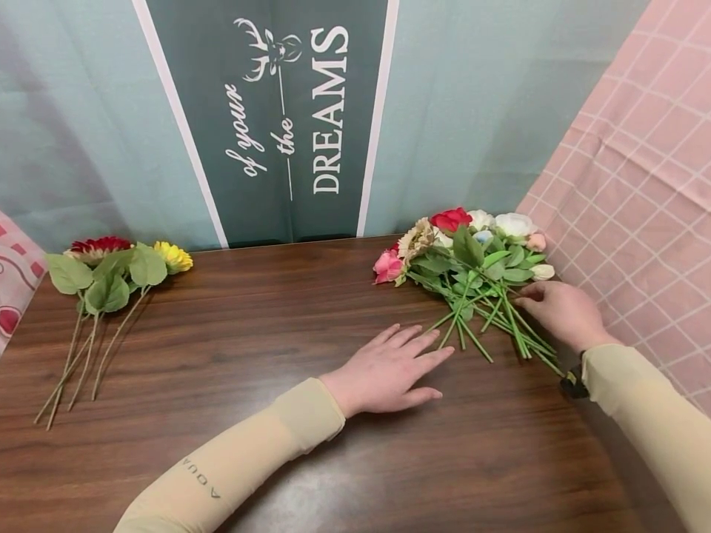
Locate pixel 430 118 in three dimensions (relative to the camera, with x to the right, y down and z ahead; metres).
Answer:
(0.120, -0.267, 0.580)

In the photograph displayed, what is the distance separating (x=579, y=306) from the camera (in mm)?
528

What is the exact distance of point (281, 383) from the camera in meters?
0.51

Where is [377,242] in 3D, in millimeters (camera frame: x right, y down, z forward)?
(47, -59, 775)

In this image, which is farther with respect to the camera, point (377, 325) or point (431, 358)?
point (377, 325)

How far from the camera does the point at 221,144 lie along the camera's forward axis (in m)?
0.54

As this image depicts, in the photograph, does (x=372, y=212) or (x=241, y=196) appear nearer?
(x=241, y=196)

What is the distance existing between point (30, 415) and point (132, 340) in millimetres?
167

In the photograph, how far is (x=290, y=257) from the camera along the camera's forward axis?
709 mm

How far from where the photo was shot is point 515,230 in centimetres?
73.9

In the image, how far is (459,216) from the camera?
2.281 ft

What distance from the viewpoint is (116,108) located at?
43.8 cm

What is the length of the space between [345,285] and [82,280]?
1.576ft

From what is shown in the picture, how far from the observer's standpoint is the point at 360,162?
0.61 metres

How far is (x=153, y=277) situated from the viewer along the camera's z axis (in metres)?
0.58

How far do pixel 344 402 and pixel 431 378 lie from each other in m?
0.20

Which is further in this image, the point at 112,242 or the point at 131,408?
the point at 112,242

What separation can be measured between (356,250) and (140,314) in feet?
1.46

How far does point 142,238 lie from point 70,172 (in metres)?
0.19

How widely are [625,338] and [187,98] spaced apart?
2.624 feet

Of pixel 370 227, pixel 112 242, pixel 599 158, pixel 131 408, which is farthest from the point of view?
pixel 370 227

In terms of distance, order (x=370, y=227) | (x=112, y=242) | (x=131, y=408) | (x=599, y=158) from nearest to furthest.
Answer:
1. (x=131, y=408)
2. (x=112, y=242)
3. (x=599, y=158)
4. (x=370, y=227)

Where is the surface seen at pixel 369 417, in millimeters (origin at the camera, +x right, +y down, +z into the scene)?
(18, 235, 486)
